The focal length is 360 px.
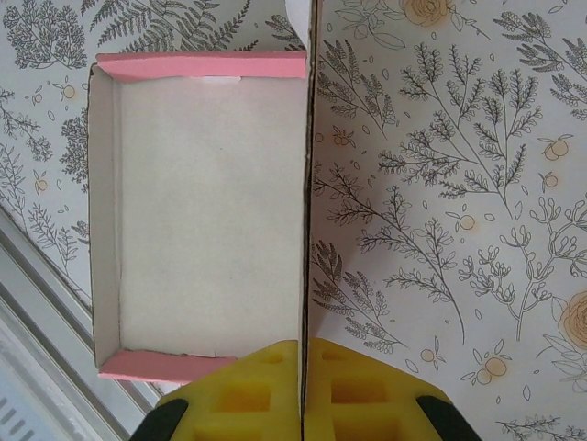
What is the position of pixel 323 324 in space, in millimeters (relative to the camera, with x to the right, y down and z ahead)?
(18, 70, 240)

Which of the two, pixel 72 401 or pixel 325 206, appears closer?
pixel 325 206

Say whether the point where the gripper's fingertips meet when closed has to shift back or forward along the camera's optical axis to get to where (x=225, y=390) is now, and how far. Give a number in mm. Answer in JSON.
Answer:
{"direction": "back", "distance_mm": 24}

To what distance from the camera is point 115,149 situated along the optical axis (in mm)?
238

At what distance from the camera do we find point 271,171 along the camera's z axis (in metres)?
0.235

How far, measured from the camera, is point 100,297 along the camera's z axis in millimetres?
234

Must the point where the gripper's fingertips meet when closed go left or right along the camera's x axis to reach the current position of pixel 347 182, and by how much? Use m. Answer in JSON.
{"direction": "right", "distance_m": 0.032}

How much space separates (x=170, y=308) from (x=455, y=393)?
197 millimetres

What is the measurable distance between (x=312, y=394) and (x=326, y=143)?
0.190m

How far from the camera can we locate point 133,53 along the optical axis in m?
0.209

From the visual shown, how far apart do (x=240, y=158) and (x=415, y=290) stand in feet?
0.468

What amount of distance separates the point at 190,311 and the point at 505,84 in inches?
9.82

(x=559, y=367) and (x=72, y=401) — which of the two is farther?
(x=72, y=401)

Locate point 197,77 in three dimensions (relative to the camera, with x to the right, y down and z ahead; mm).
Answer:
(-64, -92, 231)

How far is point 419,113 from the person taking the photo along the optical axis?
0.740 ft

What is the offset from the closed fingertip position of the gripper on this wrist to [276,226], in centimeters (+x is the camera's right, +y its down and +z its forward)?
(-1.4, -3.1, 14.3)

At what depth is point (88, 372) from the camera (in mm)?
265

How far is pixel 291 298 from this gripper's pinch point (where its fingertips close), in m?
0.147

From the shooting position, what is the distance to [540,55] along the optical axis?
0.214 meters

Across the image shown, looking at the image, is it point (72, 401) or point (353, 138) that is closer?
point (353, 138)

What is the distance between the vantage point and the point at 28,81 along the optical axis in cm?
26.4

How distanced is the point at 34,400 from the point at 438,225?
0.328 m

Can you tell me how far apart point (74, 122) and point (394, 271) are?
25.1 cm

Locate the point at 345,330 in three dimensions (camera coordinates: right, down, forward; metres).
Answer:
(0.033, 0.073, 0.239)

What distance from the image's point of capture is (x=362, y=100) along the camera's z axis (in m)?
0.230
